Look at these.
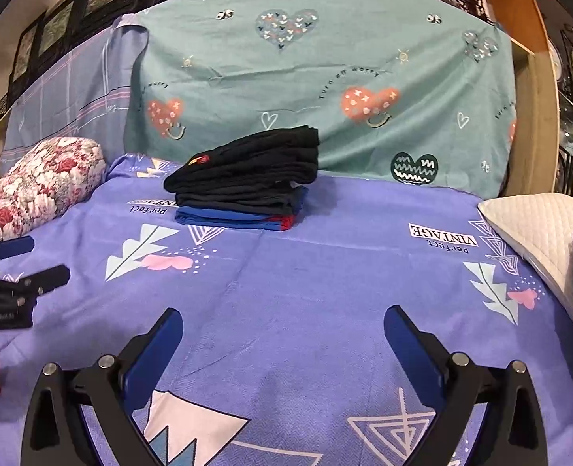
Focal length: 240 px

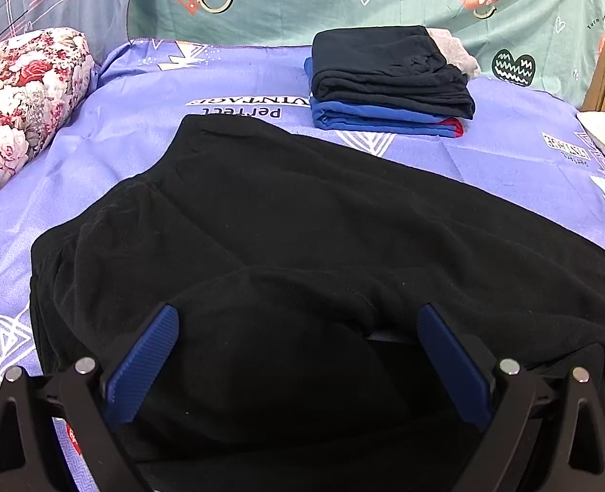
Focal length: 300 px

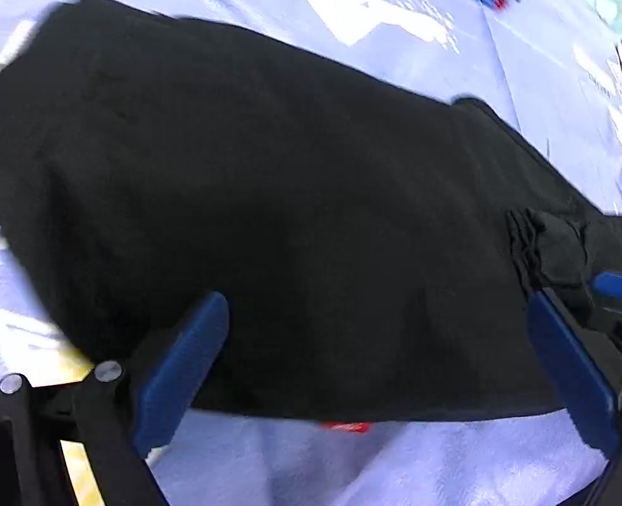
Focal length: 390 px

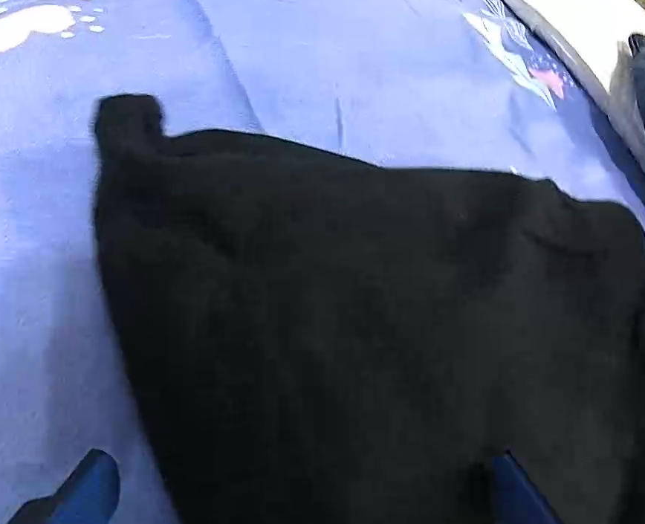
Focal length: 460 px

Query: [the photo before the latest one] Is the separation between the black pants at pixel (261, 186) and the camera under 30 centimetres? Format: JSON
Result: {"estimate": true}
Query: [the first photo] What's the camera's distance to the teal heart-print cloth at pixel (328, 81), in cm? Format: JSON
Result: {"estimate_cm": 52.7}
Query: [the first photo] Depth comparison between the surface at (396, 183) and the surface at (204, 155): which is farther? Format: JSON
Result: {"estimate": "surface at (396, 183)"}
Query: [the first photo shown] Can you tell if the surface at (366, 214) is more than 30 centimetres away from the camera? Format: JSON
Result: {"estimate": true}
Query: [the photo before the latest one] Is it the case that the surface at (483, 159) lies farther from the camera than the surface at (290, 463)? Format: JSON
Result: {"estimate": true}
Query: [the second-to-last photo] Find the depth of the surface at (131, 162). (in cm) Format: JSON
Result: {"estimate_cm": 13.4}
